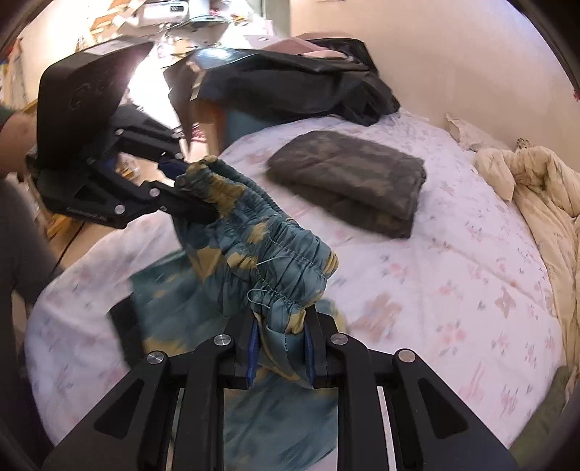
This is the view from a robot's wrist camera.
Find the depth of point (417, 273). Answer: Looks like 0.311 meters.
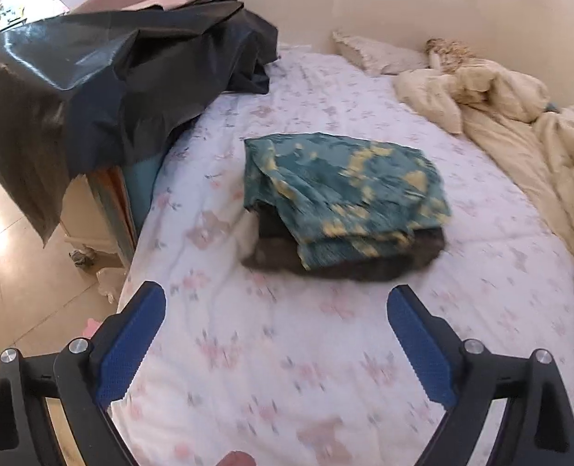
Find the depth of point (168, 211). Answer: Looks like 0.485 meters.
